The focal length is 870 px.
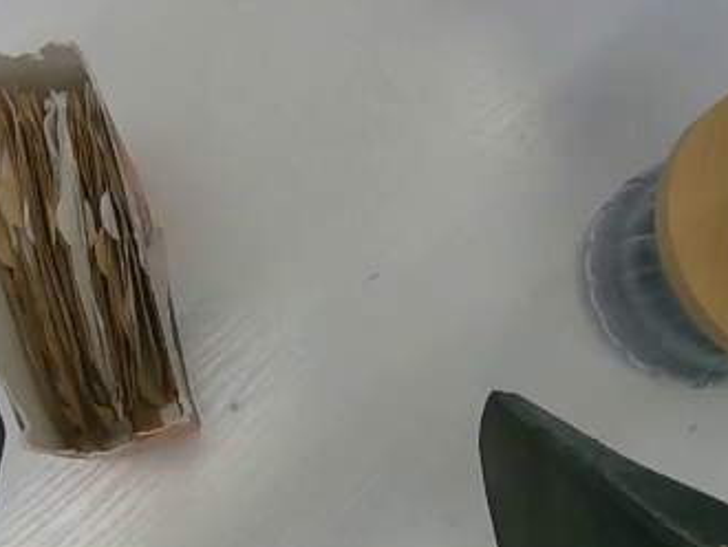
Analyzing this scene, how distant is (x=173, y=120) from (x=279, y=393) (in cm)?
14.4

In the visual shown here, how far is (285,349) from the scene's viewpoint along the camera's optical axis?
40.7 centimetres

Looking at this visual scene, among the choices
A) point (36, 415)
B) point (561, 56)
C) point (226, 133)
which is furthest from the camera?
point (561, 56)

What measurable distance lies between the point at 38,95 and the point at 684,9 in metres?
0.34

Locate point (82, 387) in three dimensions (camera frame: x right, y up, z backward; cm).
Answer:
(-10.6, -4.3, -31.6)

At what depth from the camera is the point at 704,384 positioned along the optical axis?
416 millimetres

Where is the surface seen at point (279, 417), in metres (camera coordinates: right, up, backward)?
(-0.040, -0.067, -0.399)

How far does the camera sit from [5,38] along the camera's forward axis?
1.372 ft

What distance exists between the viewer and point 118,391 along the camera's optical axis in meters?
0.32

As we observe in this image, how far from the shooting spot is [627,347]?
0.42m

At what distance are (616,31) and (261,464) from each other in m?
0.29

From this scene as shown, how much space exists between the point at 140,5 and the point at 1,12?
70mm

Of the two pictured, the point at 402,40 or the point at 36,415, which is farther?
the point at 402,40

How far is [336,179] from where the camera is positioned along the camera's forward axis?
1.408ft

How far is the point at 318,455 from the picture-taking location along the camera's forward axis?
15.67 inches

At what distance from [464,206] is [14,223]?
0.23m

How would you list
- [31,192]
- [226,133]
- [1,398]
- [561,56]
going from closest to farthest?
[31,192]
[1,398]
[226,133]
[561,56]

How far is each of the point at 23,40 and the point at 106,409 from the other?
20.9 cm

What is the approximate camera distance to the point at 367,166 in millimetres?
433

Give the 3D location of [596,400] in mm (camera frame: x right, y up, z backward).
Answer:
(110, -61, -425)

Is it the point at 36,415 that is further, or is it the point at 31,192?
the point at 31,192

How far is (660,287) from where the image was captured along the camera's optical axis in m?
0.39

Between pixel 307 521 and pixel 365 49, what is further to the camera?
pixel 365 49
